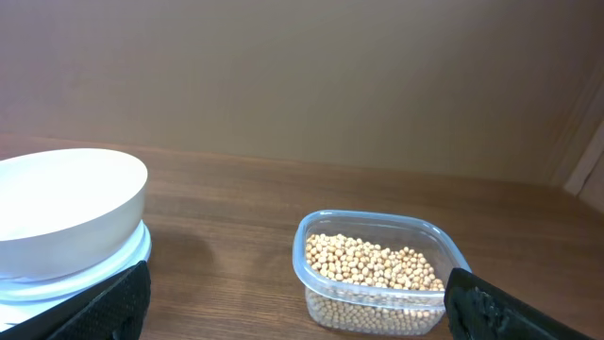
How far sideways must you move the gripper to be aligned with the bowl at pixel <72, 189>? Roughly 0.269 m to the left for the bowl at pixel <72, 189>.
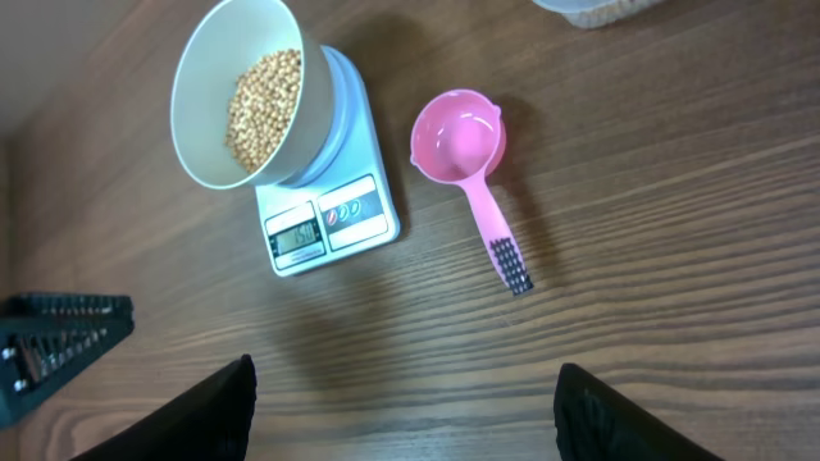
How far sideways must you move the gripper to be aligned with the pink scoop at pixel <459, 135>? Roughly 0.042 m to the right for the pink scoop at pixel <459, 135>.
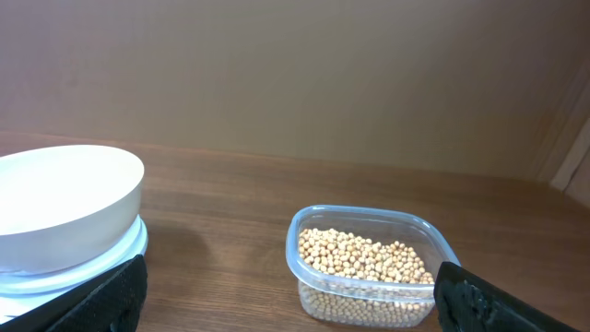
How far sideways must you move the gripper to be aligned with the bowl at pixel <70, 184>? Roughly 0.268 m to the left for the bowl at pixel <70, 184>.
